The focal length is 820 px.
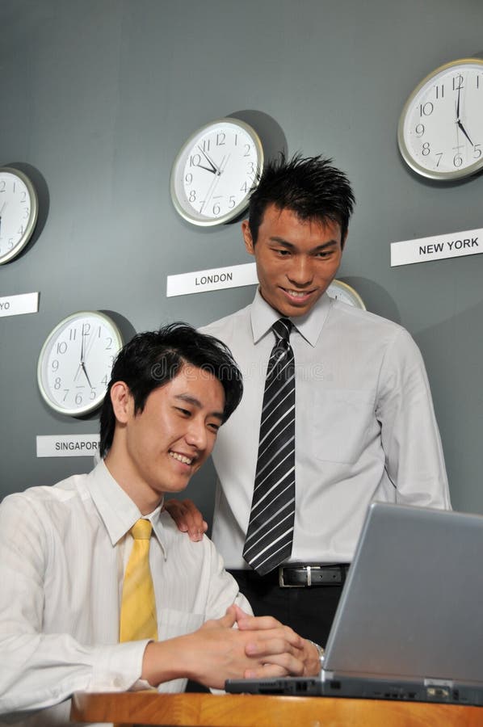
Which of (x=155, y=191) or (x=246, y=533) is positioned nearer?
(x=246, y=533)

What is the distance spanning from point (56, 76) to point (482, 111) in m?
2.07

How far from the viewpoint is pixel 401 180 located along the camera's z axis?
2686mm

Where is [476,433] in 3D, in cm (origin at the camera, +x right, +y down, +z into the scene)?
(69, 20, 240)

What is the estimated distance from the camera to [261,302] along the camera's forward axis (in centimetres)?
236

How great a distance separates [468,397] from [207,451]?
1.04 metres

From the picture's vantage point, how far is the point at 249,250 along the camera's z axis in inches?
93.2

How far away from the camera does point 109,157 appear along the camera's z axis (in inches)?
138

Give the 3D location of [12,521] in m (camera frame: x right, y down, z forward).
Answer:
(-0.41, 0.28, 1.46)

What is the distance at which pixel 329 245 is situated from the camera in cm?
219

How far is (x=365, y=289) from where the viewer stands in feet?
8.82

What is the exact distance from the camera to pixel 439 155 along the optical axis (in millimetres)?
2574

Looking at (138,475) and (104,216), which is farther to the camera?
(104,216)

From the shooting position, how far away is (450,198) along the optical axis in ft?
8.45

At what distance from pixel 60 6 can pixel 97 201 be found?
1025 mm

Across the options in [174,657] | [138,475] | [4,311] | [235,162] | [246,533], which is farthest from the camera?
[4,311]

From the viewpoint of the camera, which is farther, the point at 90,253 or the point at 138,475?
the point at 90,253

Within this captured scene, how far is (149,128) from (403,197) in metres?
1.24

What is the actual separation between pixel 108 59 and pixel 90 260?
0.91m

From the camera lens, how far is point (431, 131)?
2598 millimetres

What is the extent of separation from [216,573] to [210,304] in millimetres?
1420

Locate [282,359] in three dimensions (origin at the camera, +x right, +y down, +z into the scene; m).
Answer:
(0.11, -0.01, 2.31)

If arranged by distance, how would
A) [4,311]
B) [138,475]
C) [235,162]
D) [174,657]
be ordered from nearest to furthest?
1. [174,657]
2. [138,475]
3. [235,162]
4. [4,311]
